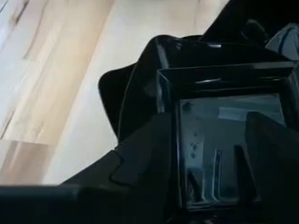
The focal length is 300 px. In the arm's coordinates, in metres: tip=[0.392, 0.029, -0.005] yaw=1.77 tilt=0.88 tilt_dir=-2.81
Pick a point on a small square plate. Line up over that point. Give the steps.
Small square plate: pixel (229, 104)
Spot straight below the gripper: (210, 128)
Gap right in the image ≈ 0.007 m
Gap up in the image ≈ 0.007 m
Image right, in the arm's axes = (cos(yaw), sin(yaw)) = (cos(1.77), sin(1.77)) = (-0.198, 0.980)
Image up, in the arm's axes = (-sin(yaw), cos(yaw)) = (-0.980, -0.198)
Move = gap right × image right + gap up × image up = 0.007 × (-0.198, 0.980) + 0.007 × (-0.980, -0.198) = (-0.008, 0.005) m
Target = tip + move = (0.392, 0.029) + (-0.008, 0.005) = (0.384, 0.034) m
Distance to move = √((-0.008)² + 0.005²) = 0.009 m
Lined up before the move (within 0.02 m)? 0.009 < 0.02, so yes
